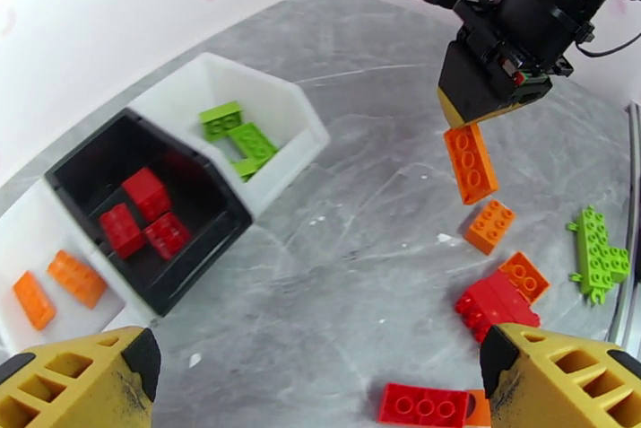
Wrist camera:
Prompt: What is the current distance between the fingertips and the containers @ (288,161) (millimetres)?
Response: 273

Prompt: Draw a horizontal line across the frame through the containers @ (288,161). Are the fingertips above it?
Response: no

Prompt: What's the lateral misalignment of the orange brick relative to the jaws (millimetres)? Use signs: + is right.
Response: 113

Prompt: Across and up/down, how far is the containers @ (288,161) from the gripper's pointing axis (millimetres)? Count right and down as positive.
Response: -33, 75

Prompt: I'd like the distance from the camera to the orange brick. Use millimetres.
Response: 274

